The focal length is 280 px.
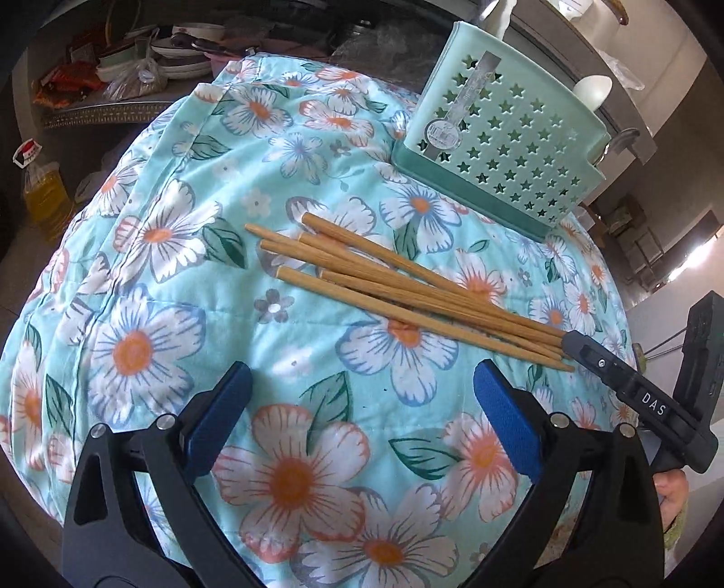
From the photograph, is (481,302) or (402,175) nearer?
(481,302)

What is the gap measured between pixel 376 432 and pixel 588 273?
0.998ft

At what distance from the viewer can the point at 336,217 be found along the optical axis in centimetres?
16.0

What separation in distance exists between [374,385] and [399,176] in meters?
0.161

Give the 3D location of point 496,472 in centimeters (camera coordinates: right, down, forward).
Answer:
(7.3, 10.1, 11.4)

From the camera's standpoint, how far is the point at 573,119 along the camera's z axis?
0.131 metres

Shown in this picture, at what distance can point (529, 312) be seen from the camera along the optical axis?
0.189m

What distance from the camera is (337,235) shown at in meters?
0.152

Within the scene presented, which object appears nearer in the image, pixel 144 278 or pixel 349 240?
pixel 144 278

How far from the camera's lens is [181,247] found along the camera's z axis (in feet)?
0.381

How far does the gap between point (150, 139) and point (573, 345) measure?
1.182 ft

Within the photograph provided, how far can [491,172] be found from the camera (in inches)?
7.76

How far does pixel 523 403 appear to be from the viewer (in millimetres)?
77

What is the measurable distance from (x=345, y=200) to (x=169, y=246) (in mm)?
108

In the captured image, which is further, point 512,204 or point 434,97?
point 512,204

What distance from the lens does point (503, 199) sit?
8.43 inches

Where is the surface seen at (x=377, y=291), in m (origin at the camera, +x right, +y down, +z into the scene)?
(0.007, 0.002, 0.141)

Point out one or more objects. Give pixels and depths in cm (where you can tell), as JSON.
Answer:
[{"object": "floral cloth", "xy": [150, 344], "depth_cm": 9.0}, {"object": "oil bottle", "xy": [43, 190]}, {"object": "mint-green star-holed utensil holder", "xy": [498, 149], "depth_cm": 17.9}]
